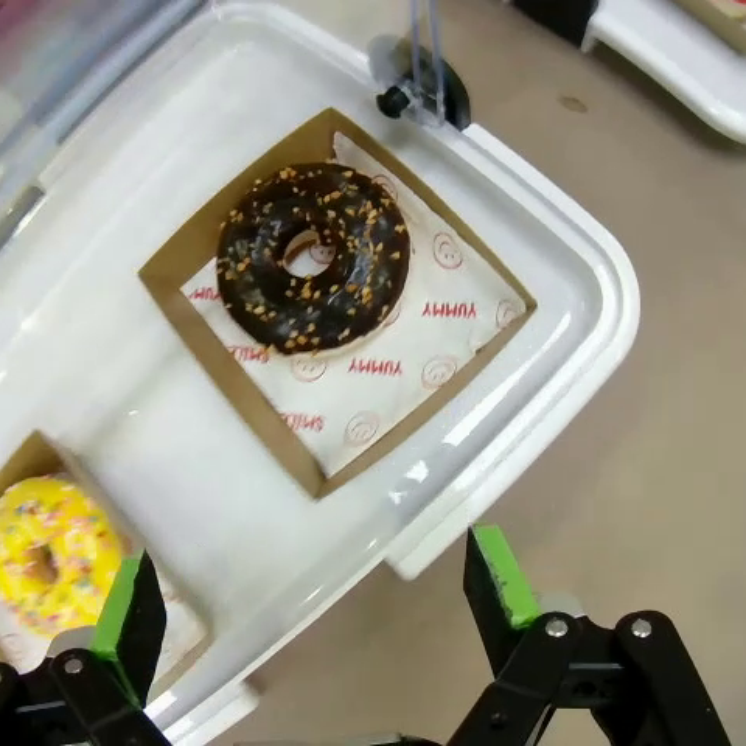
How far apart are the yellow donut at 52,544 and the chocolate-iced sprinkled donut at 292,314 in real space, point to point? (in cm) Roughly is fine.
17 cm
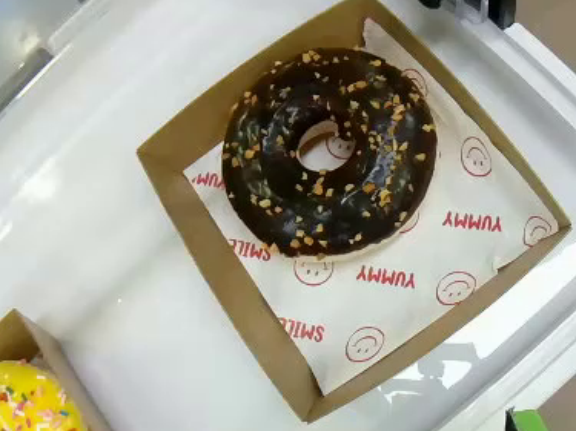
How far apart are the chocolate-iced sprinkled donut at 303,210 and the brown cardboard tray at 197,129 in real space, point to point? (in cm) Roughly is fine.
7 cm
